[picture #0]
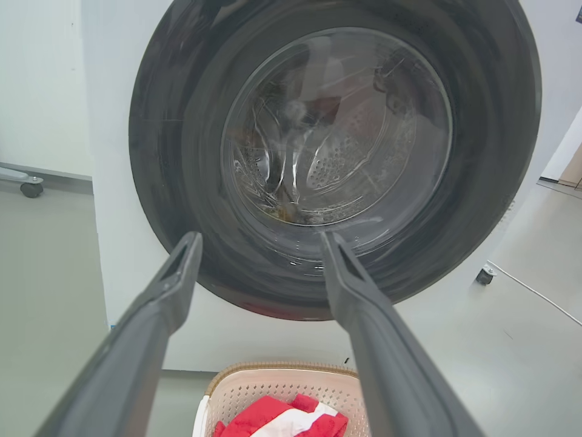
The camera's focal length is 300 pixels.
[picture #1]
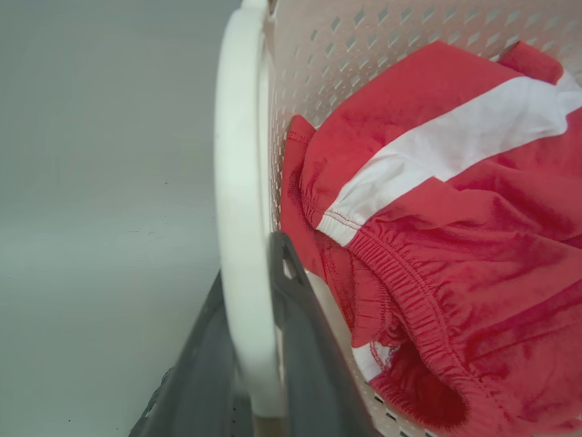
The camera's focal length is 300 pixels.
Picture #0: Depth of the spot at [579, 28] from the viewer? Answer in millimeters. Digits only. 322
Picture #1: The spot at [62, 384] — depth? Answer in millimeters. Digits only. 295
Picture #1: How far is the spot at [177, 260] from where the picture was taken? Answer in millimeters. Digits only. 351
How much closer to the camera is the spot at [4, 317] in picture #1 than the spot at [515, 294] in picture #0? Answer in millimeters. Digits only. 879
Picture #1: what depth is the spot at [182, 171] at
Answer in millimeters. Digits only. 375
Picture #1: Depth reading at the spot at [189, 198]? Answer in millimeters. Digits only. 373
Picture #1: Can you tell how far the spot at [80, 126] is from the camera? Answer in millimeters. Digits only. 352
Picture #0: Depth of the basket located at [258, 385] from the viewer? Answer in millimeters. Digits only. 466
